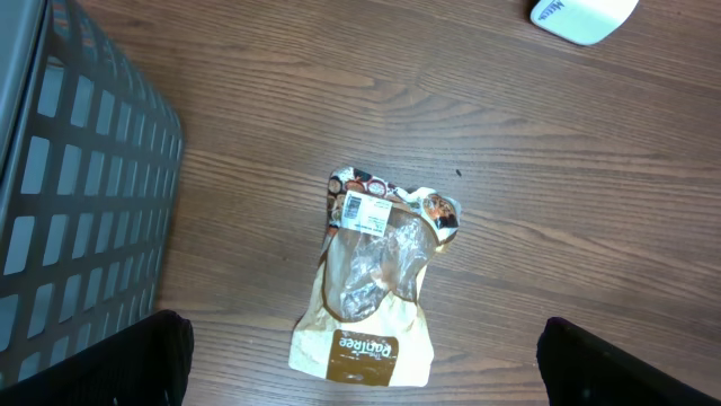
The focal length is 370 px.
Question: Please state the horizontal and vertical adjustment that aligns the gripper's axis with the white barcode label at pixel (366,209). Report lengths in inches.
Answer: It's 0.2 in right and 3.9 in down in the gripper's frame.

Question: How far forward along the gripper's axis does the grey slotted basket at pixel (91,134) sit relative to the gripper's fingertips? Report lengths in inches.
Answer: 5.2 in forward.

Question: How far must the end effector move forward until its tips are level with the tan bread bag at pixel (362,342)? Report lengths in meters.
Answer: It's 0.203 m.

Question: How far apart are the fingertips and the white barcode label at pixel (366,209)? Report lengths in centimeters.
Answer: It measures 28.5 cm.

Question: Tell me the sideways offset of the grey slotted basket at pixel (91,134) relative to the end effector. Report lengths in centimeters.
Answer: Close to 15.4 cm left.

